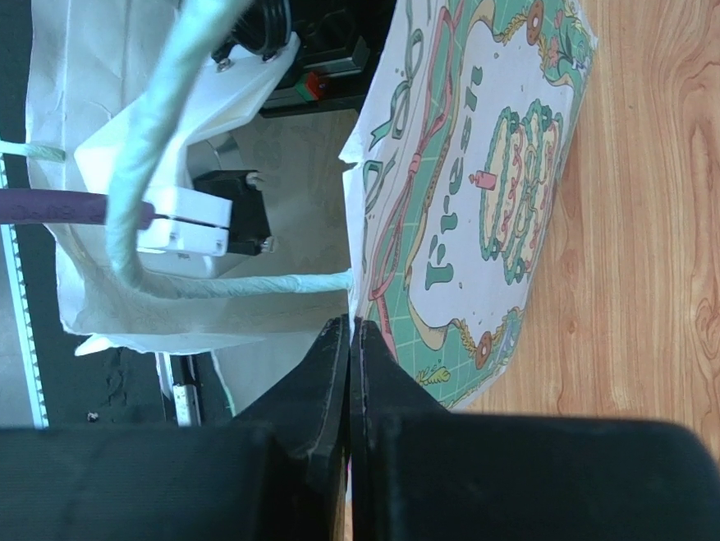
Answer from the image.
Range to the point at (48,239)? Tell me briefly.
Looks like 15.8 inches.
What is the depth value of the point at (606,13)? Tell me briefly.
14.8 inches or so.
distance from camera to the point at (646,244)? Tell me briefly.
Somewhere near 15.4 inches.
